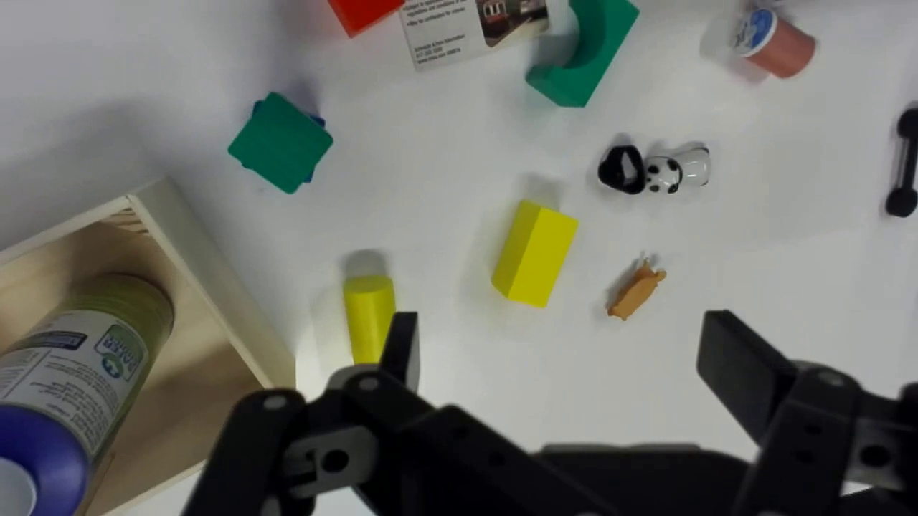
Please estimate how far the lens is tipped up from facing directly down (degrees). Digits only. 23
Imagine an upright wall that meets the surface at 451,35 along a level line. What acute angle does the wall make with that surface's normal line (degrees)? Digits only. 2
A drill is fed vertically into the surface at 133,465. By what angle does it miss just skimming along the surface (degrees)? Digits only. 2
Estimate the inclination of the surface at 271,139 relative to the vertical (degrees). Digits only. 86
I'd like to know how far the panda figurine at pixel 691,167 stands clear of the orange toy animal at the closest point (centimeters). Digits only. 5.2
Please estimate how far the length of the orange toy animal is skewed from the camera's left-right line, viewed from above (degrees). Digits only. 44
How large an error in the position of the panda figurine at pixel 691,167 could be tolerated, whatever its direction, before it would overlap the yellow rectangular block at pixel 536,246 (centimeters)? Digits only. 6.2
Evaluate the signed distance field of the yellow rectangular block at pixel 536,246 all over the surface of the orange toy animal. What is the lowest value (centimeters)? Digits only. 6.4
